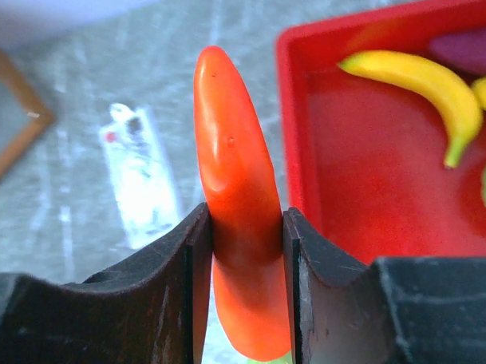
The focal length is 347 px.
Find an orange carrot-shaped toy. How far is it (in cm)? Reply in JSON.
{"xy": [234, 156], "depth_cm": 11.8}
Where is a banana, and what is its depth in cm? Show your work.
Position in the image: (422, 80)
Edge pixels: (376, 50), (472, 140)
Size in pixels = √((472 − 376)² + (140 − 50)²) = 132 px
Real size ≈ 13.4 cm
Distance from the camera = focal length × real size ÷ size in pixels = 347 × 13.4 ÷ 132 = 35.2 cm
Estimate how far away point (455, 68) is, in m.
0.357
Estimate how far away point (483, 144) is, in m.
0.353
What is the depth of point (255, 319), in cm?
14.9
